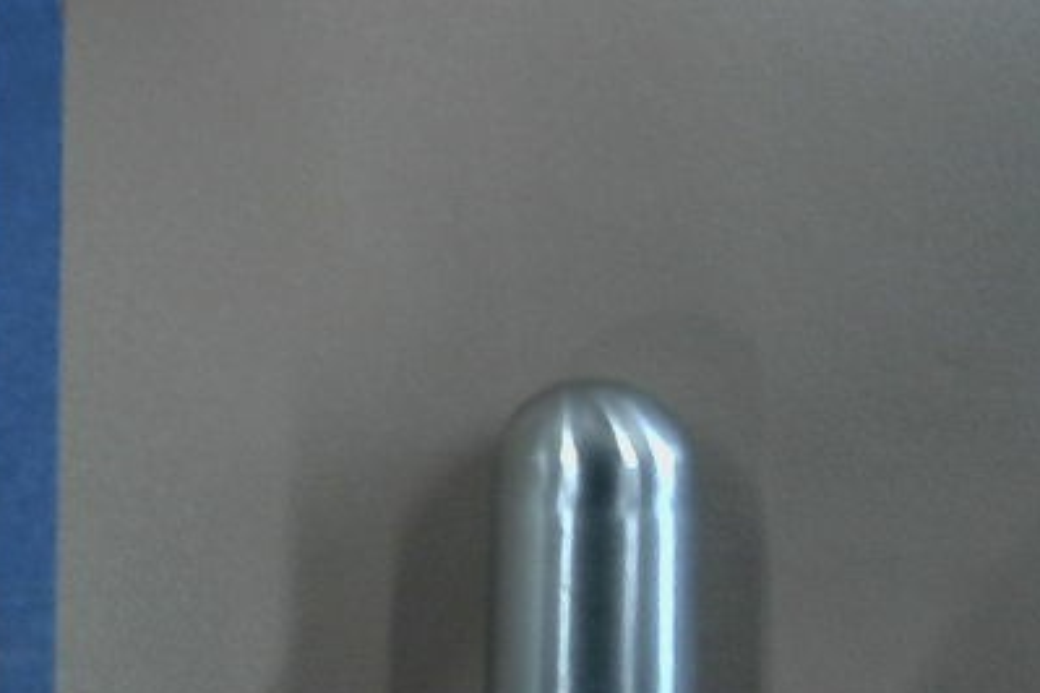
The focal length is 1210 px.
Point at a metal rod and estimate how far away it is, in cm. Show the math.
Pixel: (592, 595)
Edge pixels: (493, 596), (692, 596)
Size in pixels = 692 - 493 = 199 px
Physical size ~ 2.4 cm
Distance from the camera = focal length * physical size / size in pixels = 1210 * 2.4 / 199 = 14.6 cm
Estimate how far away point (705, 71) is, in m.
0.160
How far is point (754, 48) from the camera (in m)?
0.160
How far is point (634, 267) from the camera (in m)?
0.157
